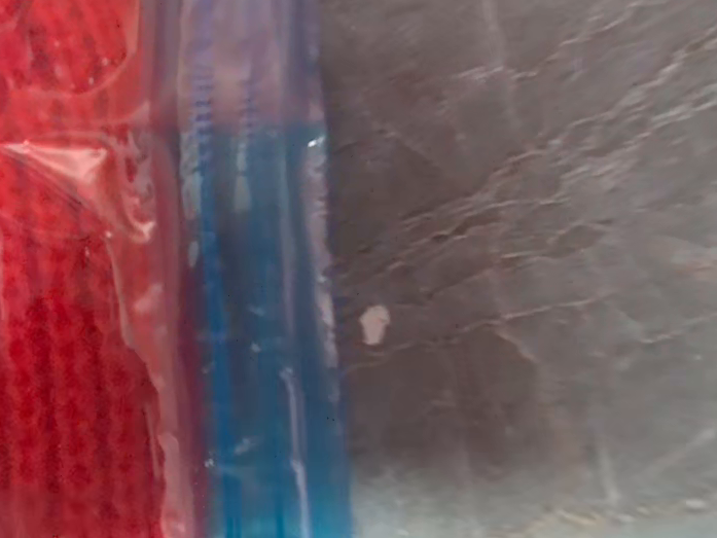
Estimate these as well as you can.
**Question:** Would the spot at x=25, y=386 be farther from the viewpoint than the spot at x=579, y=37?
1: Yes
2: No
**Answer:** 2

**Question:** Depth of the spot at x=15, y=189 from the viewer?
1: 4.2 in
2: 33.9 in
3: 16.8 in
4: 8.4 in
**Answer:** 1

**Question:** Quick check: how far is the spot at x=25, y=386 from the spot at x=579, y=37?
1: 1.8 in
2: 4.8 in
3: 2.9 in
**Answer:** 2

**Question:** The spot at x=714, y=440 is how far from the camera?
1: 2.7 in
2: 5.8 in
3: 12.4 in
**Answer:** 2

